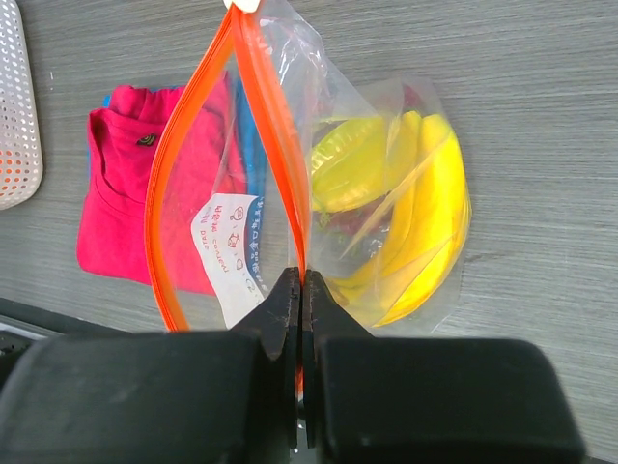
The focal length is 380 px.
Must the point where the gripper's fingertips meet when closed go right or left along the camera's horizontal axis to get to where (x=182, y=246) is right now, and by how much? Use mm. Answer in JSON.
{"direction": "left", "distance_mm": 136}

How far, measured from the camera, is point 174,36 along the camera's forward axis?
17.21 inches

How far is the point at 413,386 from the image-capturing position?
3.2 centimetres

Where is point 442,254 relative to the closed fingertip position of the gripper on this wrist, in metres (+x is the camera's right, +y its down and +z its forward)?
(0.103, -0.001, 0.136)

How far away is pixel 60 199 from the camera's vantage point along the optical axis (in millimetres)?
525

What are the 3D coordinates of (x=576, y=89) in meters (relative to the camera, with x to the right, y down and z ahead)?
(0.208, -0.111, 0.291)

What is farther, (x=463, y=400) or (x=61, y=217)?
(x=61, y=217)

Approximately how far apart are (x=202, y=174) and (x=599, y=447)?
16.53 inches

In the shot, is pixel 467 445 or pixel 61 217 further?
pixel 61 217

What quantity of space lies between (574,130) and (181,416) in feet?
1.160

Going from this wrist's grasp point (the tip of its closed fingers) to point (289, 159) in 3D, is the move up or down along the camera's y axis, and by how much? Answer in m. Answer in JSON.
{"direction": "up", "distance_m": 0.042}

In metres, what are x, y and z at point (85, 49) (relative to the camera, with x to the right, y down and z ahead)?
(-0.297, -0.240, 0.494)

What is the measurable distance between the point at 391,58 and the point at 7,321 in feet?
2.203

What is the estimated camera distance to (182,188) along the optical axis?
1.305ft

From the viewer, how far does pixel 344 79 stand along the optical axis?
14.16 inches

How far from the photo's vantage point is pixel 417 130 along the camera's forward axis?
0.281 metres

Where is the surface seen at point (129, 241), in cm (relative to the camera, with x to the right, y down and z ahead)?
(-19.9, 1.1, 41.5)

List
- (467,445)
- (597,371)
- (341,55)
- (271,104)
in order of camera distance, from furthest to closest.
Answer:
(341,55), (597,371), (271,104), (467,445)

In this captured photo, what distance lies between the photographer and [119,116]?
0.394m

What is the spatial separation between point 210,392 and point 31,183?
0.622 m

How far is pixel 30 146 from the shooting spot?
50.6 cm

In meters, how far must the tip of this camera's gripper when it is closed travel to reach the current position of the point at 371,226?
0.167

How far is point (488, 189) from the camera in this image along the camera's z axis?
1.046 feet

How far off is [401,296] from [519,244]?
11.1 cm

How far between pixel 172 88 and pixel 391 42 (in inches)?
10.07

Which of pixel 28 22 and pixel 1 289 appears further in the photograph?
pixel 1 289

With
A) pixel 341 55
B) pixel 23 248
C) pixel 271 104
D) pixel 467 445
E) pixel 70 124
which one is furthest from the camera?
pixel 23 248
